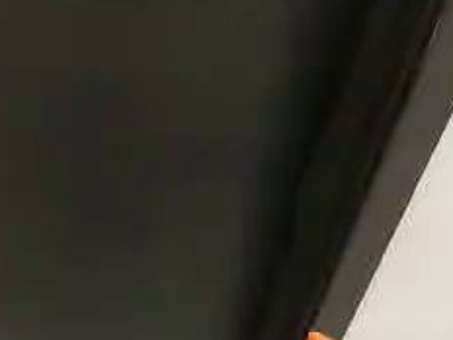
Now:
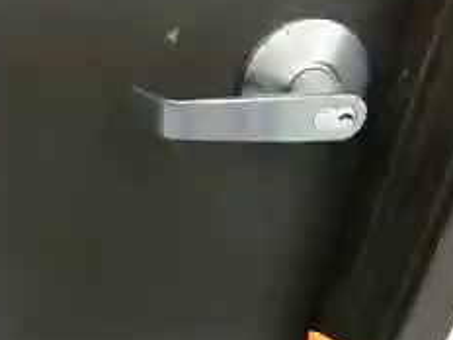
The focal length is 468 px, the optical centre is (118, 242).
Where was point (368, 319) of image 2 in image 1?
[355, 147]
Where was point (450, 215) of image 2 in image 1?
[442, 9]
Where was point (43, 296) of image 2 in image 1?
[33, 137]
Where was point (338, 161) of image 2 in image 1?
out of view
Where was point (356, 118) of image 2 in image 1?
out of view
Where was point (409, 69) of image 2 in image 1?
out of view
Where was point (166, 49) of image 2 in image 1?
out of view
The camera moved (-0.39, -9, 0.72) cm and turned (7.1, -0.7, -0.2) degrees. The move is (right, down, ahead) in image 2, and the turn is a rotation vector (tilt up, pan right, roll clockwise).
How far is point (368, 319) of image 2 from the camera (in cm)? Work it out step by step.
Same point in image 1: (355, 147)
Lens distortion: small
Corrected for the turn = (355, 147) rotated by (-7.1, 0.7, 0.2) degrees = (358, 207)
Parallax in y = 207 - 319 = -112 px
Pixels from centre = 207 - 242 = -35 px
Depth = (focal length * move down - pixels from centre * move ahead) / parallax = (468 * (-9) - (-35) * 0.72) / (-112) = (-4212 - (-25.2)) / (-112) = -4186.8 / (-112) = 37.4 cm
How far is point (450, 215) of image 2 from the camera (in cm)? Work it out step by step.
Same point in image 1: (442, 9)
Lens distortion: small
Corrected for the turn = (442, 9) rotated by (-7.1, 0.7, 0.2) degrees = (434, 77)
Parallax in y = 77 - 215 = -138 px
Pixels from centre = 77 - 242 = -165 px
Depth = (focal length * move down - pixels from centre * move ahead) / parallax = (468 * (-9) - (-165) * 0.72) / (-138) = (-4212 - (-118.8)) / (-138) = -4093.2 / (-138) = 29.7 cm
